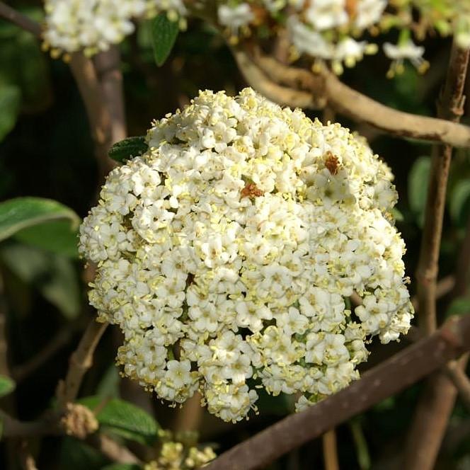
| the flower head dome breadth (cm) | 10 |
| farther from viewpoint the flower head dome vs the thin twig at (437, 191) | thin twig |
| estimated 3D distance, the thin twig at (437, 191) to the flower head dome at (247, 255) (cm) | 10 |
